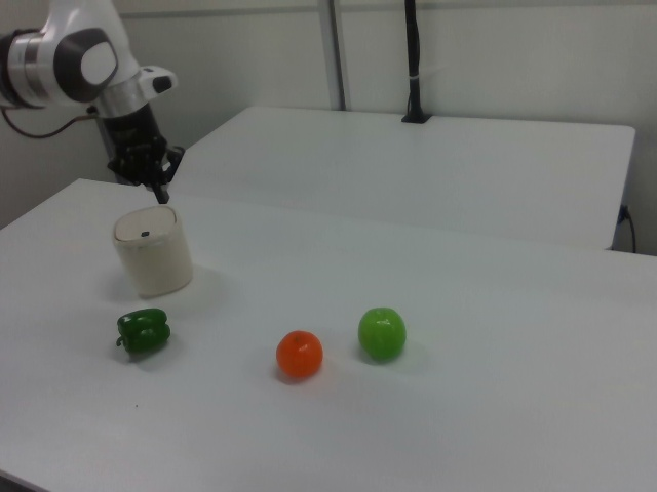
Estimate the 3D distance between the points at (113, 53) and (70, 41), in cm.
6.7
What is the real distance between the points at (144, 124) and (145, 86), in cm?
5.8
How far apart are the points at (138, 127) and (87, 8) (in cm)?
18.3
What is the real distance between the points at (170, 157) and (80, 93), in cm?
21.4
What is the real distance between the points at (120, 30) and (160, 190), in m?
0.268
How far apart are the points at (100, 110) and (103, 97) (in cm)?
2.5
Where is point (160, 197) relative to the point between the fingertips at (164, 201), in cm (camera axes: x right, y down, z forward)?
-0.2, -0.6, -1.8
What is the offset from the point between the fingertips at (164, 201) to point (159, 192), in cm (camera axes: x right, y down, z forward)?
-0.2, -1.4, -2.5
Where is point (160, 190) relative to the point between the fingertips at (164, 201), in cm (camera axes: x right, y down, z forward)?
0.0, -1.7, -2.7
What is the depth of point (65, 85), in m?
0.793
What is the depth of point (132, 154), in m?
0.996
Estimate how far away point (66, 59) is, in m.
0.785
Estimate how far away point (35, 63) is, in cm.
78.7
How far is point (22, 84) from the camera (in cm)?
80.4
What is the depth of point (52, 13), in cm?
81.5
